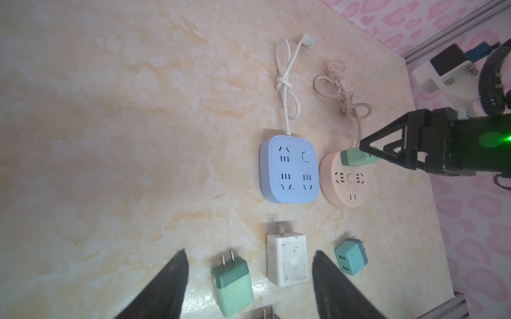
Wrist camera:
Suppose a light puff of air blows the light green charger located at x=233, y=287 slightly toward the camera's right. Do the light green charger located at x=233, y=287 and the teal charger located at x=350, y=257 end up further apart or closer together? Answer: Closer together
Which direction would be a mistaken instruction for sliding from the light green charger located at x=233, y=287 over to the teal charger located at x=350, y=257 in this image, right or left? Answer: Left
